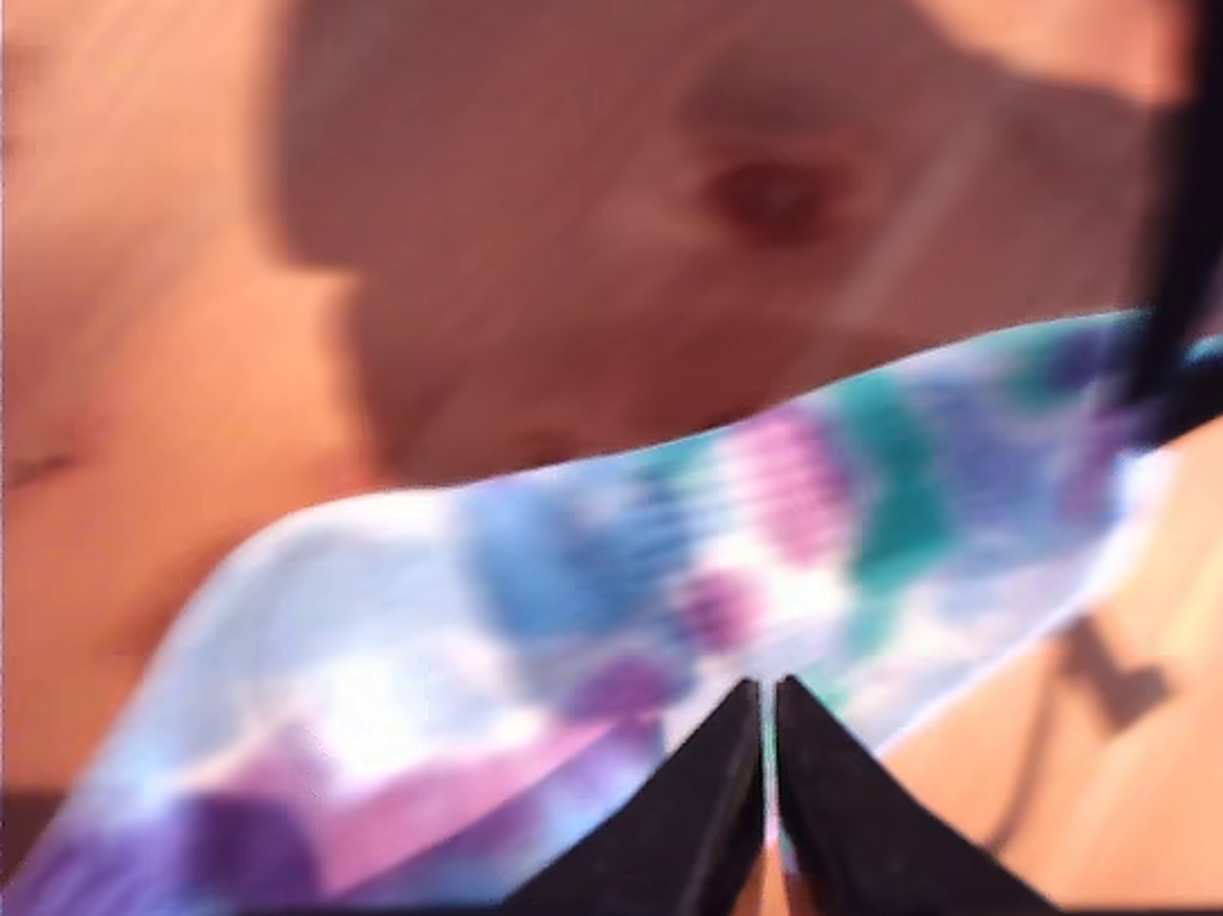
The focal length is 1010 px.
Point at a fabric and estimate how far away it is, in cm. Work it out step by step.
Pixel: (416, 688)
Endpoints: (74, 793), (1148, 501)
Span in the image = √((1148 − 74)² + (793 − 501)²) = 1113 px
Real span ≈ 19.8 cm
Depth = focal length × real span / span in the image = 1010 × 19.8 / 1113 = 18.0 cm
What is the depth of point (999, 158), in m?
0.21
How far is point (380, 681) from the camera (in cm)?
16.4
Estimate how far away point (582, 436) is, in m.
0.18
